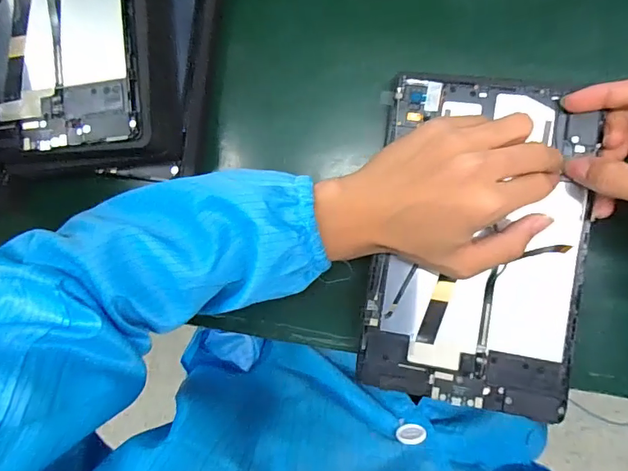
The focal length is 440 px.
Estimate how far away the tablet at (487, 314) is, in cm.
33.0
